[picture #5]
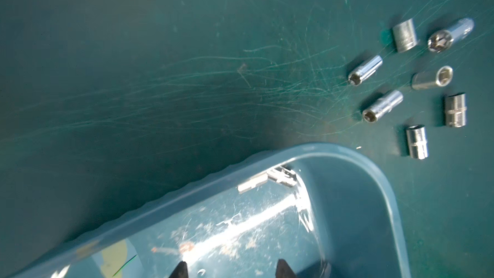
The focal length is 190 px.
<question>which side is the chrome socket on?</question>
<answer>Right.</answer>
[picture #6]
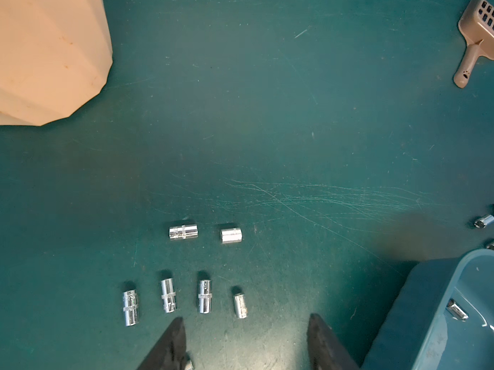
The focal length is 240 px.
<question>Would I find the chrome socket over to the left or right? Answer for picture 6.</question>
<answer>Left.</answer>
